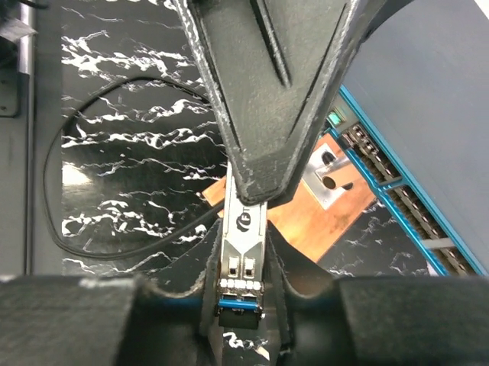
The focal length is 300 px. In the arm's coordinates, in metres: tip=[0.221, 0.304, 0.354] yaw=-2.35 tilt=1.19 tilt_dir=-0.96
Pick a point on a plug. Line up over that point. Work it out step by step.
Plug: pixel (243, 229)
Going straight down, the gripper lands at: (156, 258)
Offset right in the picture ≈ -0.013 m (measured parallel to the ground, though from here the point appears right of the landing spot)
Offset up in the picture ≈ -0.007 m (measured parallel to the ground, though from here the point appears above the landing spot)
Picture right, in the arm's axes = (cos(yaw), sin(yaw)) = (cos(-2.35), sin(-2.35)) = (-0.703, -0.711)
Picture up, in the arm's axes = (-sin(yaw), cos(yaw)) = (0.711, -0.703)
Move = offset right × picture right + offset up × picture up = -0.013 × (-0.703, -0.711) + (-0.007) × (0.711, -0.703) = (0.004, 0.014) m
Target = tip + move = (0.221, 0.304) + (0.004, 0.014) = (0.225, 0.318) m
Length of the move = √(0.004² + 0.014²) = 0.015 m
Lined up before the move (within 0.02 m)? 0.015 < 0.02, so yes
